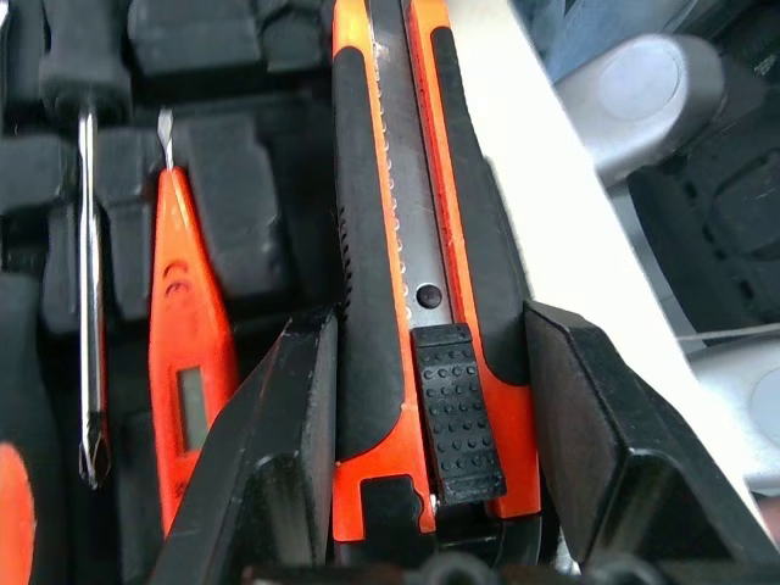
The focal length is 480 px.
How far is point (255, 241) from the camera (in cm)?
11.3
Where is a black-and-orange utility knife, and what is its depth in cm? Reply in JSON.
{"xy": [414, 243], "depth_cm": 11.1}
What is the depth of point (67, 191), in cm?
11.6
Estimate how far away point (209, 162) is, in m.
0.121
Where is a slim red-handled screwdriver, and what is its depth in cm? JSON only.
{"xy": [183, 365], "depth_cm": 10.2}
